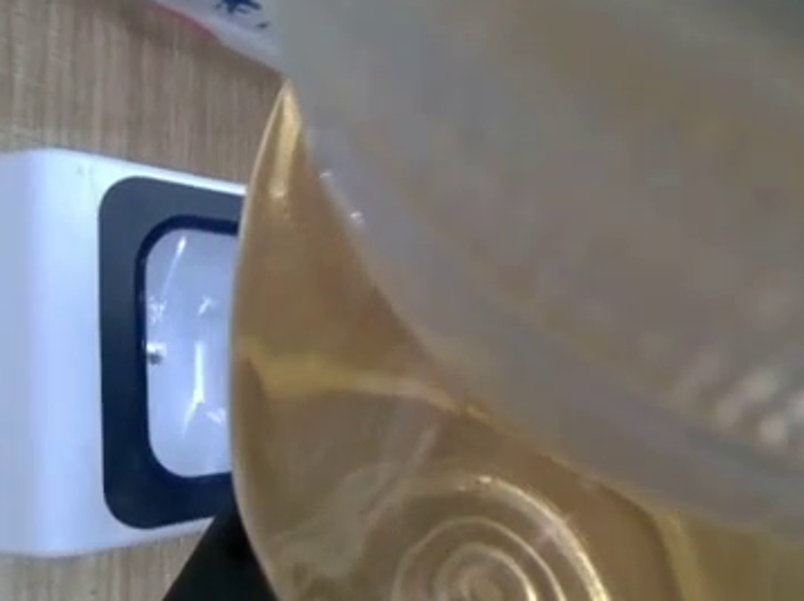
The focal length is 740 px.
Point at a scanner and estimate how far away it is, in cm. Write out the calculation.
Pixel: (3, 356)
Opposite edges: (76, 151), (76, 554)
Size in pixels = 554 - 151 = 403 px
Actual size ~ 9.1 cm
Depth = focal length * actual size / size in pixels = 740 * 9.1 / 403 = 16.7 cm
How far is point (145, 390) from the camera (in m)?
0.177
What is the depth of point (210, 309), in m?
0.193
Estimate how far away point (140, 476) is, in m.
0.176
